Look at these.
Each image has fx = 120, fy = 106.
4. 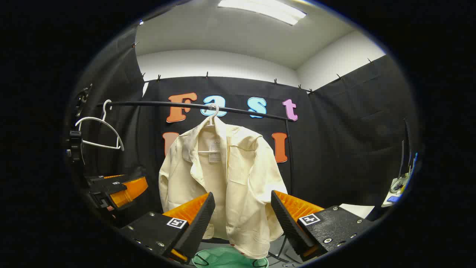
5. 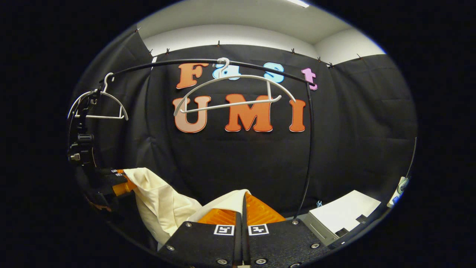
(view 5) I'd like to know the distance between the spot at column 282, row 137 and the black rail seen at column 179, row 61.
874 millimeters
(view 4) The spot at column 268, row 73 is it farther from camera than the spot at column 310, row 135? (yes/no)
yes
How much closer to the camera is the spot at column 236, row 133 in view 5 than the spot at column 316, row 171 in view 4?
226 millimeters
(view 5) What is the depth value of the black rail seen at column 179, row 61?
279 millimeters
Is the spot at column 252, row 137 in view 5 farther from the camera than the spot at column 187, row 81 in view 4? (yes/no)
no
